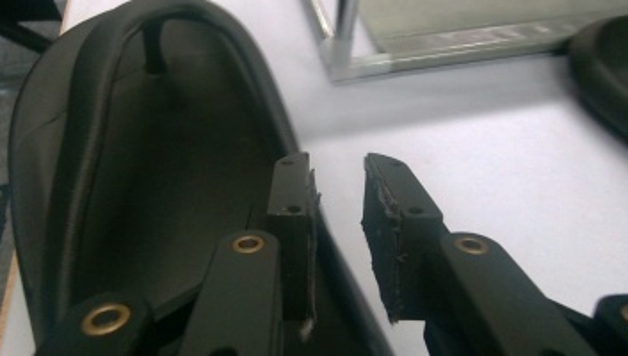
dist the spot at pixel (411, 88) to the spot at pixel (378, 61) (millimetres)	24
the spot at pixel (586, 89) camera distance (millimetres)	208
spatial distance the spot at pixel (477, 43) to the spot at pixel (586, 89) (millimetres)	64
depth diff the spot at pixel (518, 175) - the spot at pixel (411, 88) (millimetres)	-31
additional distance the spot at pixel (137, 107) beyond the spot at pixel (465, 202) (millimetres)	28
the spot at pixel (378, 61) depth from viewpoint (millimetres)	221
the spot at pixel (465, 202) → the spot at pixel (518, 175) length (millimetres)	34
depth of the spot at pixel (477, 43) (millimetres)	235
